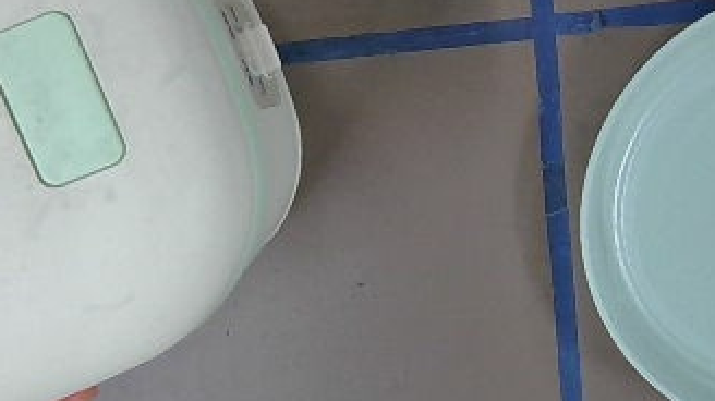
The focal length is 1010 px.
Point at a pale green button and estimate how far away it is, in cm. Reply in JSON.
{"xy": [38, 59], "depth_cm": 27.6}
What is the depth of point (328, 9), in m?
0.46
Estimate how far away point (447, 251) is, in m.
0.47
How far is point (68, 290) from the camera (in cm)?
28.6
